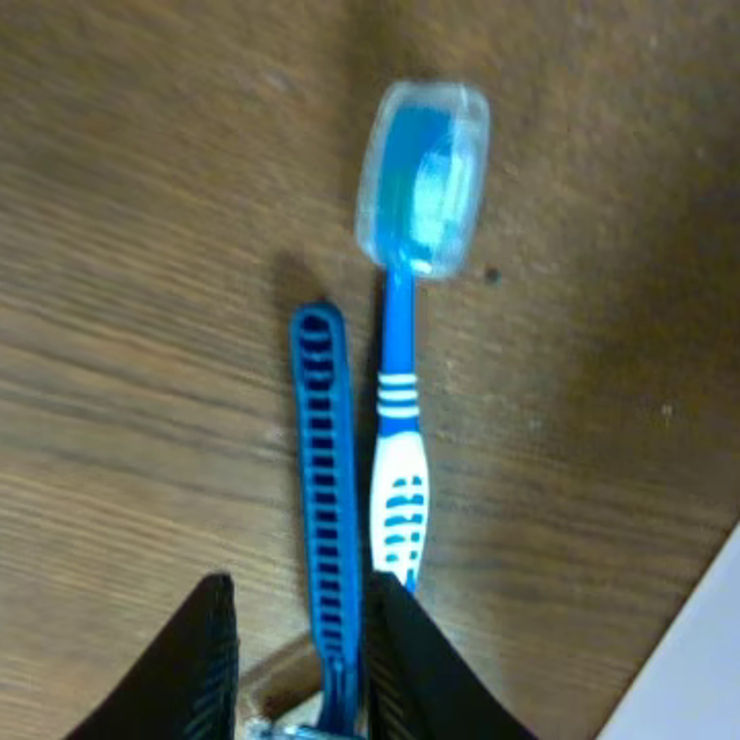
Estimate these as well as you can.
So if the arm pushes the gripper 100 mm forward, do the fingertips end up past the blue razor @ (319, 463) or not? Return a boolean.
true
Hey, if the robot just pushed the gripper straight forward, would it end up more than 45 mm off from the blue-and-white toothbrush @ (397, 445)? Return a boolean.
false
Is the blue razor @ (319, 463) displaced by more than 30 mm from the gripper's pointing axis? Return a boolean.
false
